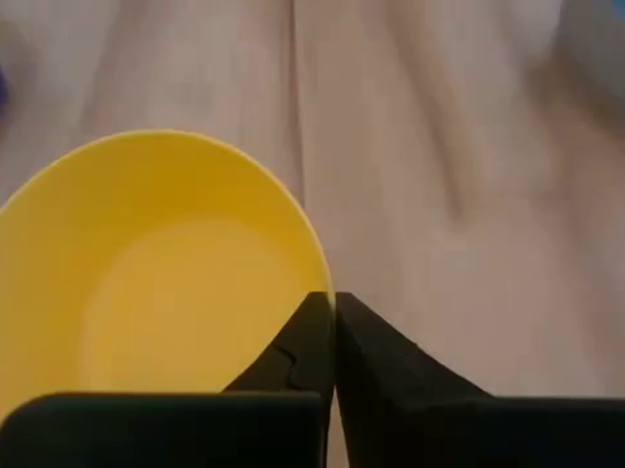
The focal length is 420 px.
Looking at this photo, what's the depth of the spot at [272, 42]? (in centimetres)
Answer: 29.6 centimetres or so.
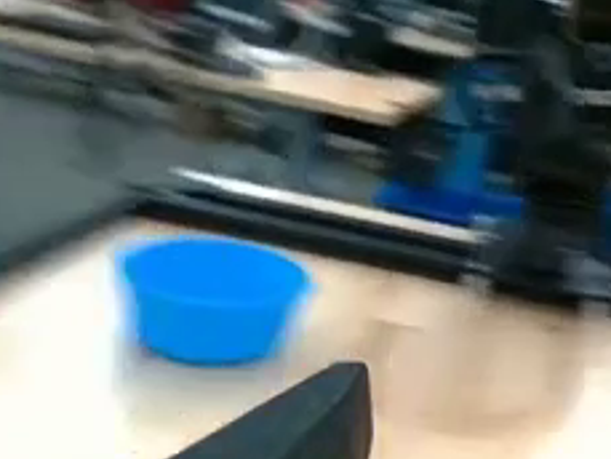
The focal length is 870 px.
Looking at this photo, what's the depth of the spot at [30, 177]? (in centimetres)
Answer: 380.7 centimetres or so.
